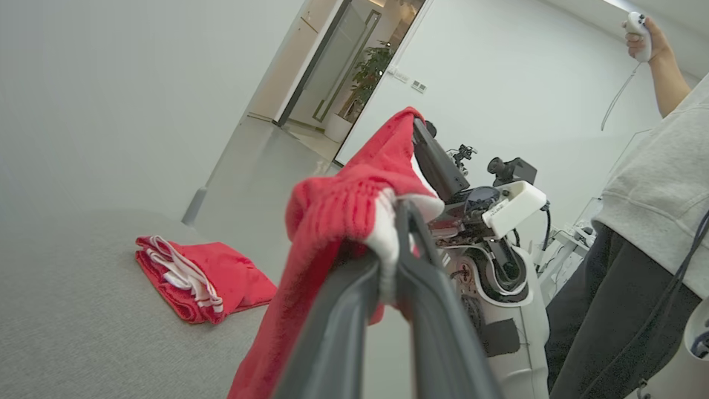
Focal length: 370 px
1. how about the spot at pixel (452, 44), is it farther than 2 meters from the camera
yes
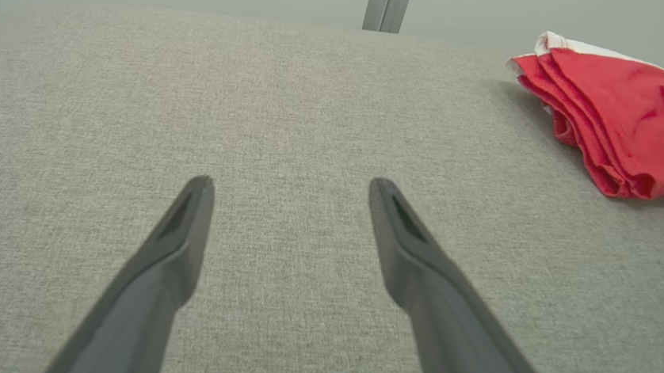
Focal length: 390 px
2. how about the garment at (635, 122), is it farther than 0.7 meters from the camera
no
